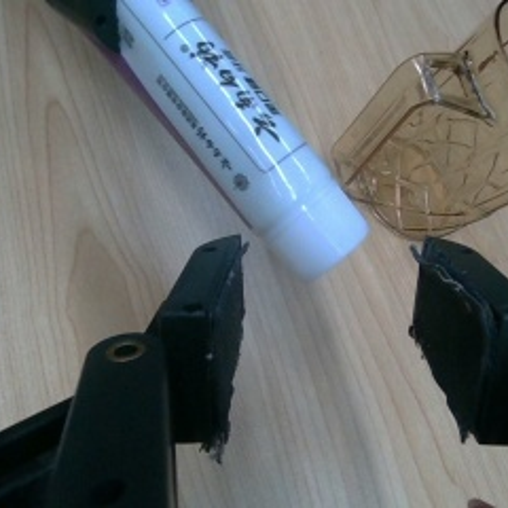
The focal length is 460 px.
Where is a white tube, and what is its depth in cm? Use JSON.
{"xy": [265, 168], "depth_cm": 12.4}
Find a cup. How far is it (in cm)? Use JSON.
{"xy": [485, 121], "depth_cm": 17.6}
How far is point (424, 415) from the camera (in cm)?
21.6
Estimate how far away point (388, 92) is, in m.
0.177
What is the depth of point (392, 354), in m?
0.221
